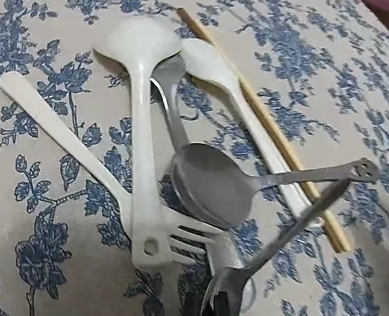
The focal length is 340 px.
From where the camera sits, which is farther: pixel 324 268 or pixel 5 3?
pixel 5 3

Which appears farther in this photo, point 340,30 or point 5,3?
point 340,30

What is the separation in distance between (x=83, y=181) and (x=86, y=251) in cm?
3.4

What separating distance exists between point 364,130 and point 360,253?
11.0cm

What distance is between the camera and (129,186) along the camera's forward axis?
15.8 centimetres

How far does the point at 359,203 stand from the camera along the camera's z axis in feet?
0.650

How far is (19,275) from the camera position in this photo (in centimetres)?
12.1

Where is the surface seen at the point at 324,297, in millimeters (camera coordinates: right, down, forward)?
(68, 71, 155)

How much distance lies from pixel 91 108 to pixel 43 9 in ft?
0.356

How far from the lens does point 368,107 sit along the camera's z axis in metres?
0.264

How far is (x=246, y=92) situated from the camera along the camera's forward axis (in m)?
0.215

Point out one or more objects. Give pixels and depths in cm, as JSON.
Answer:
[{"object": "smiley-handled metal spoon", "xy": [211, 186], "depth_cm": 14.6}, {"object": "smaller white spoon", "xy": [218, 65], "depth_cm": 20.4}, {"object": "white fork", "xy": [76, 142], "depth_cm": 16.0}, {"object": "white ladle spoon", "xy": [142, 87], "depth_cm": 17.6}]

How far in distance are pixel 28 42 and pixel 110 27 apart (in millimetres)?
58

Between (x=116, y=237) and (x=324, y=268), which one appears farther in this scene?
(x=324, y=268)

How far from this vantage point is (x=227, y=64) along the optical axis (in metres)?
0.209

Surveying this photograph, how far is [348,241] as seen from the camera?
0.179 metres

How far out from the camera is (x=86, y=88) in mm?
184

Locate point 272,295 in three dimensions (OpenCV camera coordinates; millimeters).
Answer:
(37, 65, 147)
